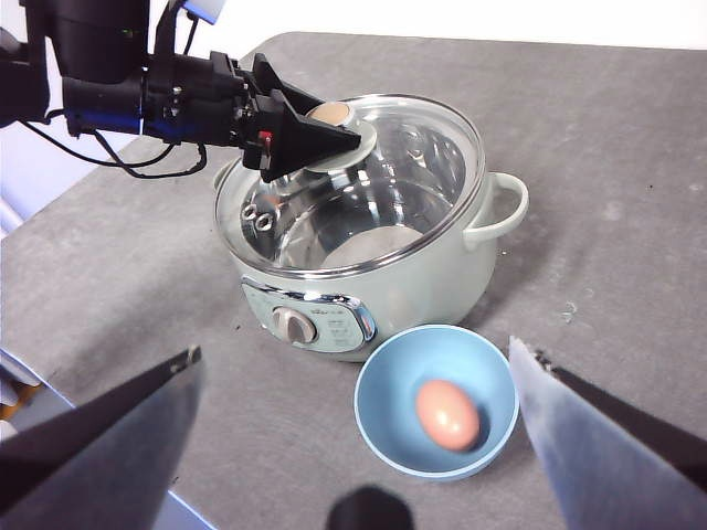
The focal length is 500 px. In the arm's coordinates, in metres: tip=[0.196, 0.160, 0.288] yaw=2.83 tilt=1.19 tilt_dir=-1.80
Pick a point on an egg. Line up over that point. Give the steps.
Egg: pixel (446, 413)
Spot straight below the gripper: below the picture
Gap right in the picture ≈ 0.019 m
Gap up in the picture ≈ 0.111 m
Picture right, in the arm's axes = (cos(yaw), sin(yaw)) = (cos(2.83), sin(2.83)) = (-0.952, 0.307)
Picture up, in the arm's axes = (-sin(yaw), cos(yaw)) = (-0.307, -0.952)
Move = gap right × picture right + gap up × picture up = 0.019 × (-0.952, 0.307) + 0.111 × (-0.307, -0.952) = (-0.052, -0.100) m
Target = tip + move = (0.196, 0.160) + (-0.052, -0.100) = (0.144, 0.060) m
Distance to move = √((-0.052)² + (-0.100)²) = 0.113 m
Lined up before the move (within 0.02 m)? 0.113 ≥ 0.02, so no
